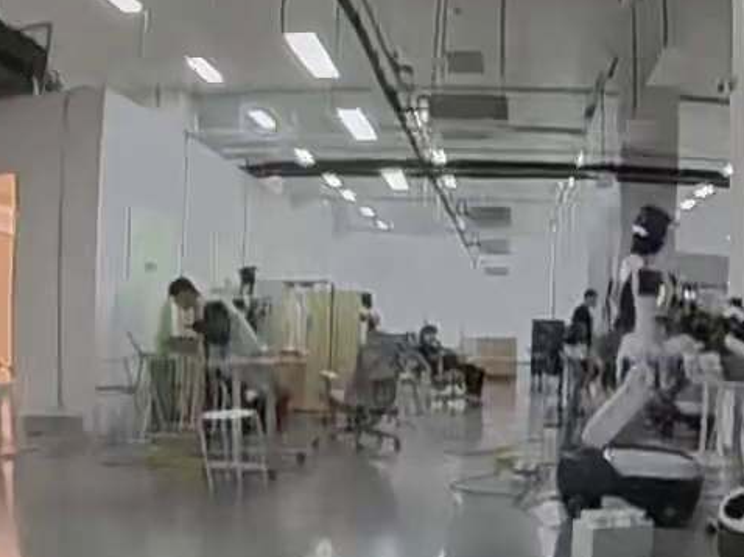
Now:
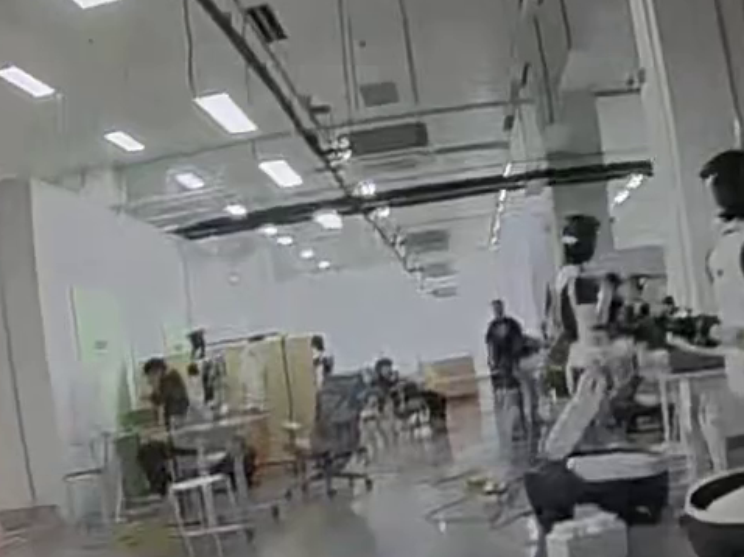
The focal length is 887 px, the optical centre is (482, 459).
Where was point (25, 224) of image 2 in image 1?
[94, 135]
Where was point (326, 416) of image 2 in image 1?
[365, 370]
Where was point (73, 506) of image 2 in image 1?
[99, 421]
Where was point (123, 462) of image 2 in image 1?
[155, 385]
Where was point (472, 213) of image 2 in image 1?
[538, 196]
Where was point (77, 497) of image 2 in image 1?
[103, 412]
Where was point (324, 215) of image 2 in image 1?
[391, 174]
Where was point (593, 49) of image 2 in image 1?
[688, 49]
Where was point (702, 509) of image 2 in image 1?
[736, 519]
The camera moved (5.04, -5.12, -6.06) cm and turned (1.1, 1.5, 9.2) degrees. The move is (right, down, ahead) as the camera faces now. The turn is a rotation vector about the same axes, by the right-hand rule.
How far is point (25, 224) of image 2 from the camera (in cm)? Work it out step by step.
Same point in image 1: (94, 135)
Lens distortion: too large to triangulate
Depth: about 661.4 cm
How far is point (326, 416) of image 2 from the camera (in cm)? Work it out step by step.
Same point in image 1: (365, 370)
Lens distortion: small
Corrected for the turn = (365, 370) rotated by (-1.1, -1.5, -9.2) degrees = (330, 409)
Shift in y = 409 - 416 = -7 px, too small to triangulate
Depth: about 702.2 cm
